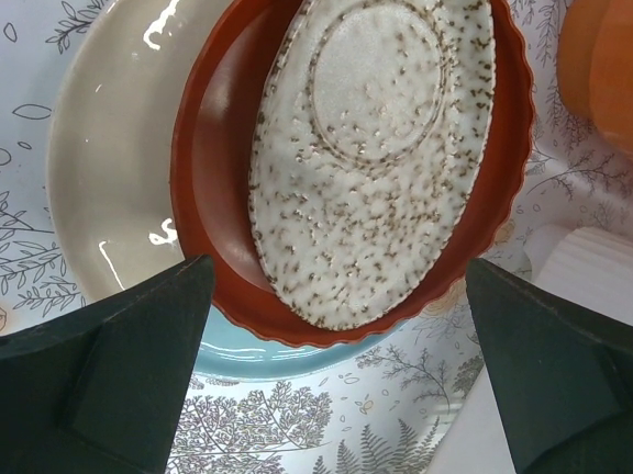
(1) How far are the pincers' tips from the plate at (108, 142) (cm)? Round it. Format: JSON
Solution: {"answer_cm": 9}
